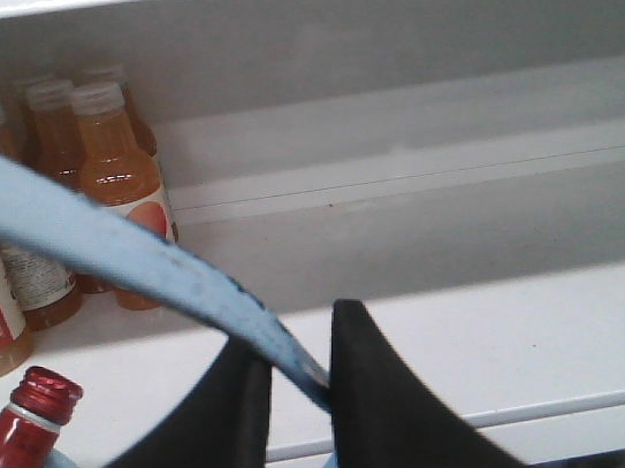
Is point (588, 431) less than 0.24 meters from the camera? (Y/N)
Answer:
N
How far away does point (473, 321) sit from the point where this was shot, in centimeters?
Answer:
45.7 centimeters
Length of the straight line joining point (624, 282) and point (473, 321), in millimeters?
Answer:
142 millimeters
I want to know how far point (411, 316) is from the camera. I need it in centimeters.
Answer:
46.7 centimeters
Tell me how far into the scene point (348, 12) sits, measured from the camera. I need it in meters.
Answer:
0.559 meters
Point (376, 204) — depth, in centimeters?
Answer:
65.0 centimeters
